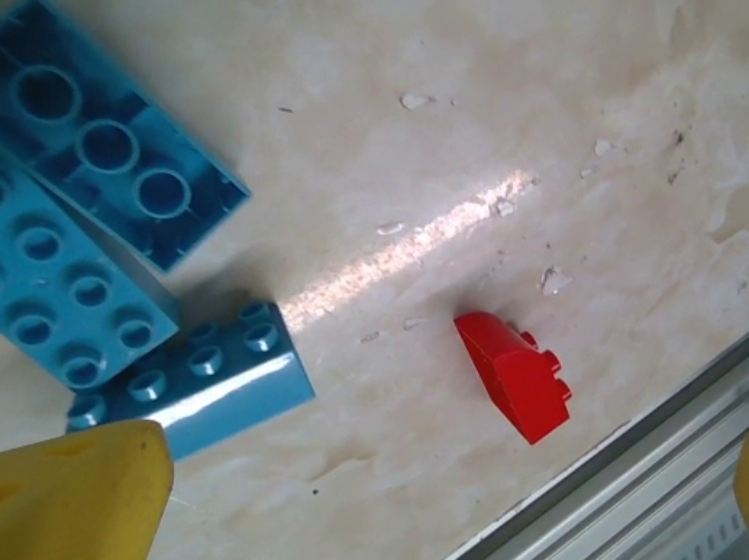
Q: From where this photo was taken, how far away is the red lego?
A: Around 8.2 inches
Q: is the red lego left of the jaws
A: No
